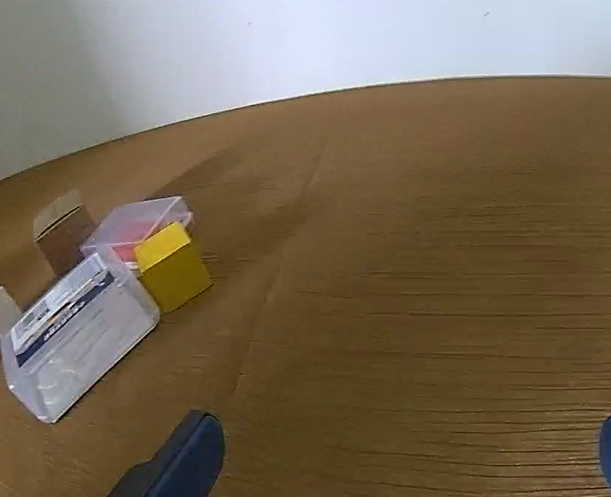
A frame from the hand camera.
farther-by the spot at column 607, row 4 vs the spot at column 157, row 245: 3.7 centimeters
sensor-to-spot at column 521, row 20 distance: 32.4 centimeters
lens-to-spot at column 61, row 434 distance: 19.3 centimeters
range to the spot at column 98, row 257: 24.1 centimeters
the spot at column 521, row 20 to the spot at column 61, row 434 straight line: 44.0 centimeters
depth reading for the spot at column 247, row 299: 22.6 centimeters
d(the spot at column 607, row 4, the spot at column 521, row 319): 29.5 centimeters
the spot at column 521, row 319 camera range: 18.1 centimeters
